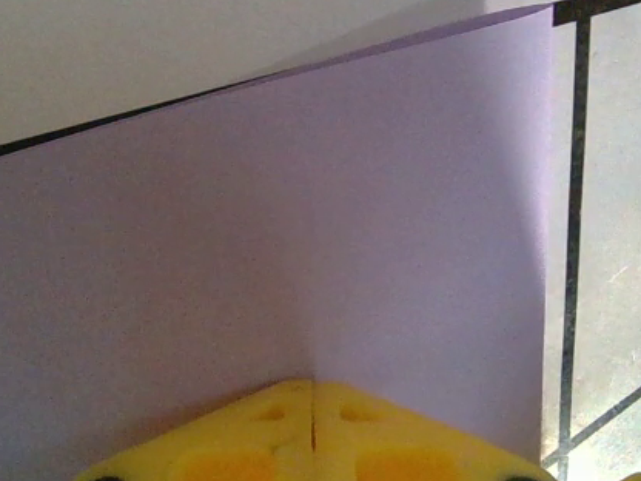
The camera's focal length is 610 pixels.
fingertip distance (the paper seen at (26, 310)) (millimeters) = 46
